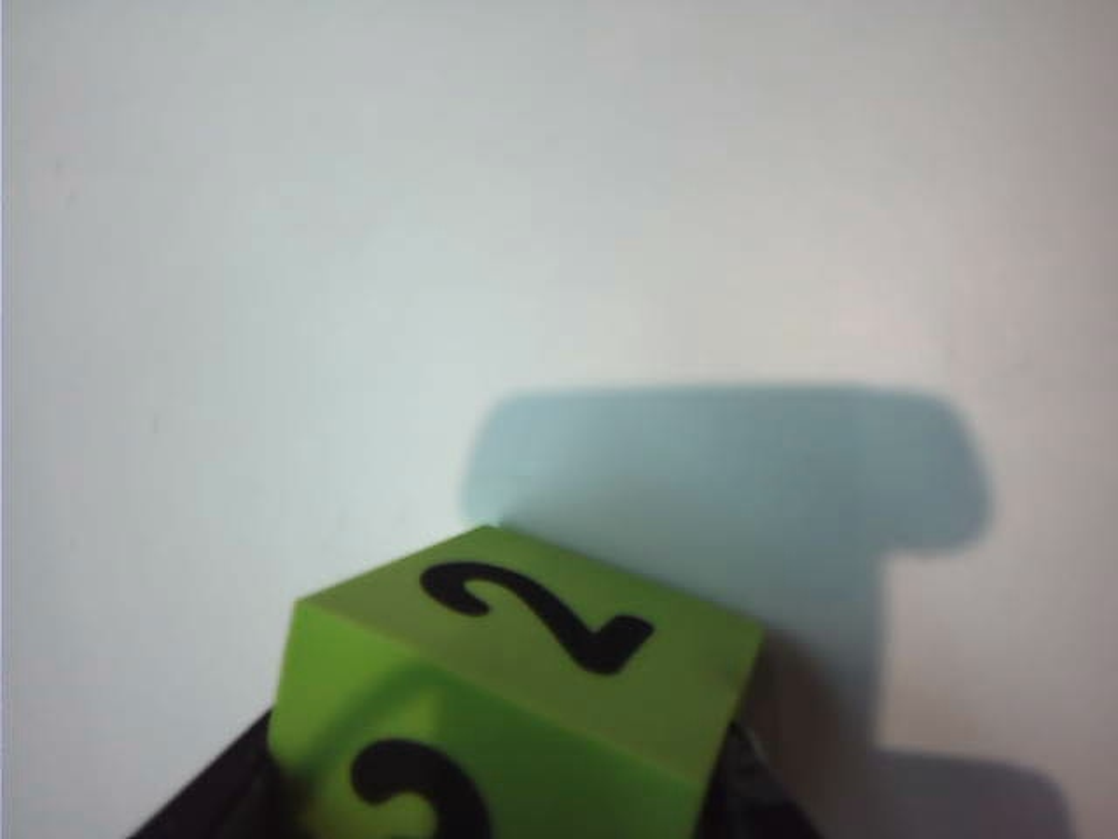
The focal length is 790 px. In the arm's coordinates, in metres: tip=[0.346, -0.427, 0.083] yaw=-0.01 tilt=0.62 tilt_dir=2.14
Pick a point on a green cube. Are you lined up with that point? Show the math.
Green cube: pixel (495, 686)
Going straight down, the gripper lands at: (496, 739)
Offset right in the image ≈ 0.007 m
Offset up in the image ≈ 0.011 m
Image right, in the arm's axes = (cos(yaw), sin(yaw)) = (cos(-0.01), sin(-0.01)) = (1.000, -0.010)
Image up, in the arm's axes = (-sin(yaw), cos(yaw)) = (0.010, 1.000)
Move = offset right × image right + offset up × image up = 0.007 × (1.000, -0.010) + 0.011 × (0.010, 1.000) = (0.007, 0.011) m
Target = tip + move = (0.346, -0.427) + (0.007, 0.011) = (0.353, -0.416) m
Distance to move = √(0.007² + 0.011²) = 0.013 m
Lined up (within 0.02 m)? 0.013 < 0.02, so yes
